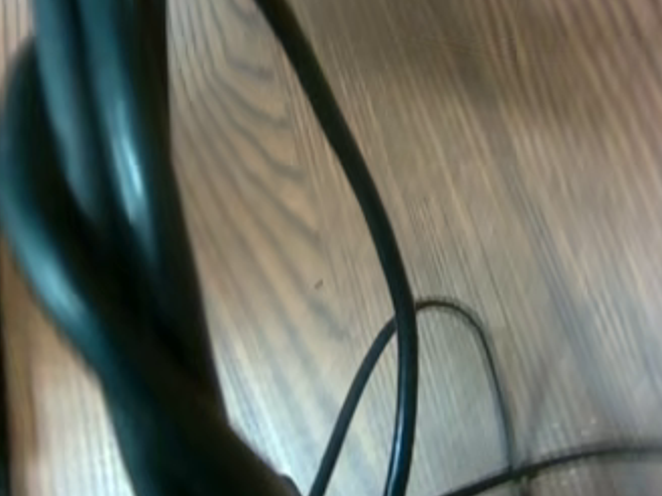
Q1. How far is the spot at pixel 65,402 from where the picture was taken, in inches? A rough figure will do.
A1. Around 13 inches.

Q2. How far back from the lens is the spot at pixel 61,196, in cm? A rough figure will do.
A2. Around 6 centimetres.

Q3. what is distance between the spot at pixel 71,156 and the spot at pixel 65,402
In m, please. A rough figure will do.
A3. Around 0.32 metres.

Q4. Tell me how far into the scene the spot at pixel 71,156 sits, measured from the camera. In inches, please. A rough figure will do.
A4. Around 2 inches.

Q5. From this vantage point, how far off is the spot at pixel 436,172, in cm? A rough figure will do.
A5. Around 29 centimetres.

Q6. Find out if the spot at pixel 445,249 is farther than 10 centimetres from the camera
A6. Yep.

